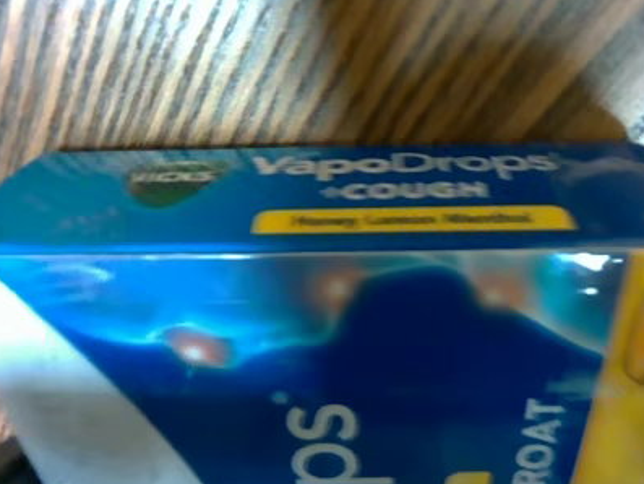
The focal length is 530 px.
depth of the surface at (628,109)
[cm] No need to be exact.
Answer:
7 cm.
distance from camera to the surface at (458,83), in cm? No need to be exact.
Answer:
7 cm.
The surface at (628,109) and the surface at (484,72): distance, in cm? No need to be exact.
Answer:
2 cm.
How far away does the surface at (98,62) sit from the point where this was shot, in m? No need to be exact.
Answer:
0.07 m.
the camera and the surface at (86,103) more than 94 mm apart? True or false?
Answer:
False.
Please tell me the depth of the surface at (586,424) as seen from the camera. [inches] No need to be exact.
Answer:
2 in.
